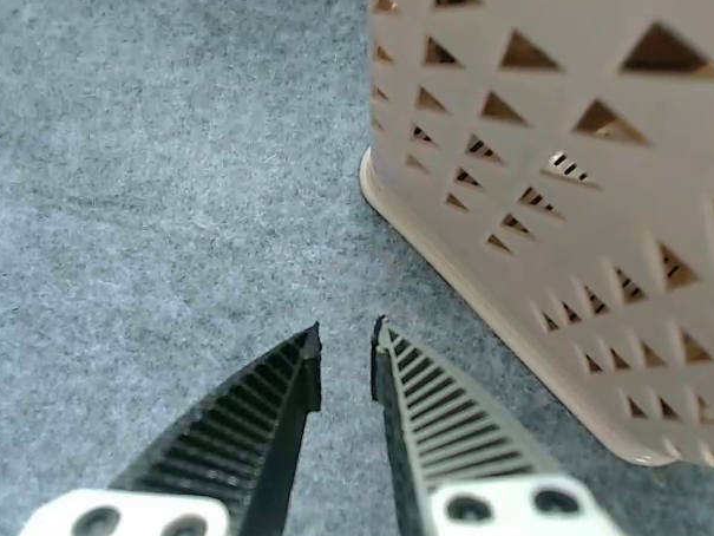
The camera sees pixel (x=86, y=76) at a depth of 207mm.
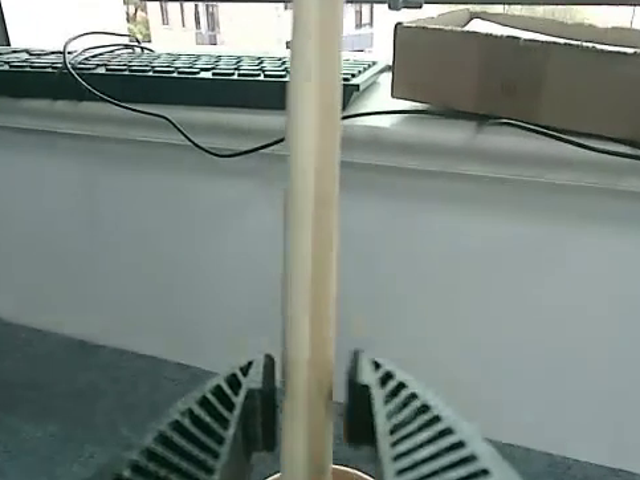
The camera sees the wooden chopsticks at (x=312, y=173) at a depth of 118mm.
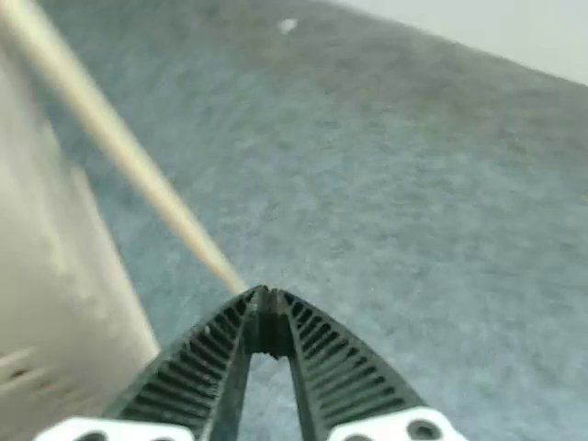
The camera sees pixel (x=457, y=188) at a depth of 277mm.
